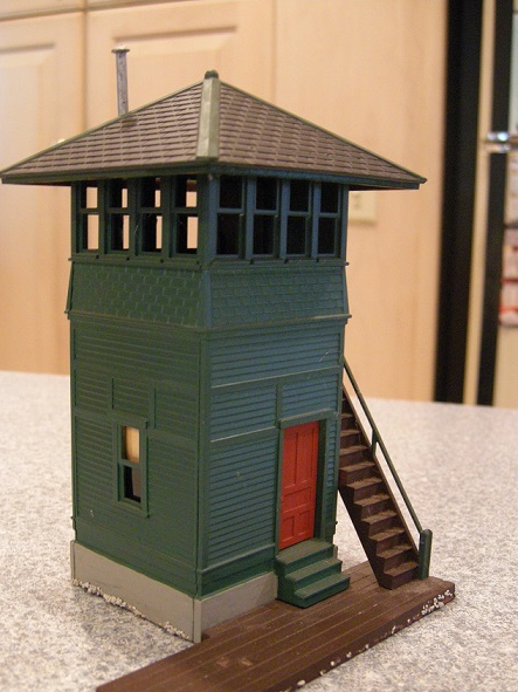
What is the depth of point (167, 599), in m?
0.173
